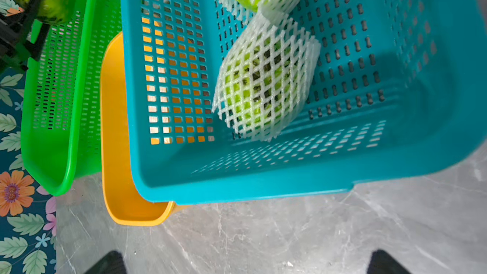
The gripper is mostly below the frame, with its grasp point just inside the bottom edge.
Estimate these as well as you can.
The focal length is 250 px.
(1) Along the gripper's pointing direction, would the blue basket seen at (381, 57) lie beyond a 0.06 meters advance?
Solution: Yes
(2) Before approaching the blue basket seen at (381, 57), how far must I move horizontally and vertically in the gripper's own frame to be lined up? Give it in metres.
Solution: 0.119 meters right, then 0.040 meters up
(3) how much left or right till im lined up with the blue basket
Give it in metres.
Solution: 0.119 meters right
